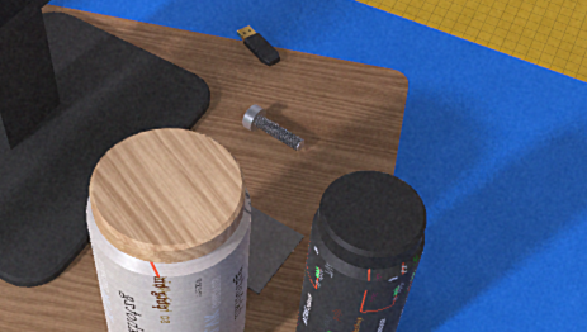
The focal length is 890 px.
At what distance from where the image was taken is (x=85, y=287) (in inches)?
22.65

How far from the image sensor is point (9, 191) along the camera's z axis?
60.7cm

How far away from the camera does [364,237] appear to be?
44.1 centimetres

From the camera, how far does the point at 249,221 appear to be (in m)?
0.46

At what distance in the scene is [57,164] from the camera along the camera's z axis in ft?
2.05

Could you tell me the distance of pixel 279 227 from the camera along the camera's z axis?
614 millimetres

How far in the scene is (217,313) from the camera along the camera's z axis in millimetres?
485

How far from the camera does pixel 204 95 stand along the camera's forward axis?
67.7 cm
